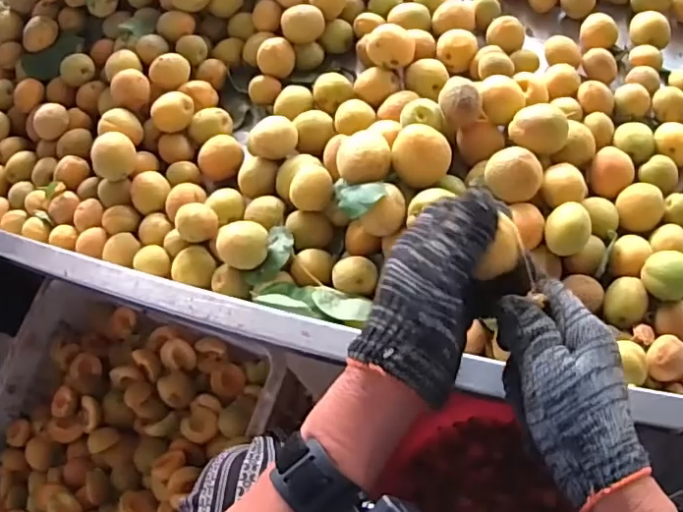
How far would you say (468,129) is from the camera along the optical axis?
0.531 m

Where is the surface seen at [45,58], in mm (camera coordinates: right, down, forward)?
(-371, -240, 660)

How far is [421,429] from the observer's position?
2.607ft

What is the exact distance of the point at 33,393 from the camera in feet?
2.348

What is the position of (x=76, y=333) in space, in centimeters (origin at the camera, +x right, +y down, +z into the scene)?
(-36.5, 10.9, 77.3)

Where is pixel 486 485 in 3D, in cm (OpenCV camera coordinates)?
(18.4, 29.9, 72.8)

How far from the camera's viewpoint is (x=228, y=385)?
67.5 centimetres

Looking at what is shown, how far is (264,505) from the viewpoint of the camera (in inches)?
12.58

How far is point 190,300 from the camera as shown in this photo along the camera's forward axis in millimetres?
485

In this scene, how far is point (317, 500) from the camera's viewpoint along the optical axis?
314 mm

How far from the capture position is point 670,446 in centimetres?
75.9

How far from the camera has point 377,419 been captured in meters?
0.323
